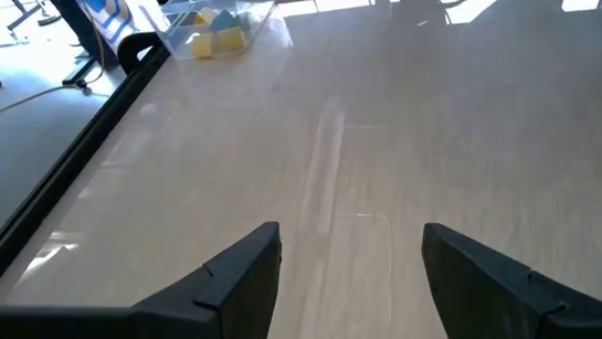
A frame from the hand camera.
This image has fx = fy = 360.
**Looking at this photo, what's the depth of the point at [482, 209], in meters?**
0.259m

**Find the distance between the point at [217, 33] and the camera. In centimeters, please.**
48.2cm

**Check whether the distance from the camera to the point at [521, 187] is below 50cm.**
yes

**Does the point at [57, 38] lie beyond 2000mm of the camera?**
yes

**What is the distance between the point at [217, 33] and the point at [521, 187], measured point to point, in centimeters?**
40.4cm

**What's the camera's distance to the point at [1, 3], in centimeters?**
355.5cm

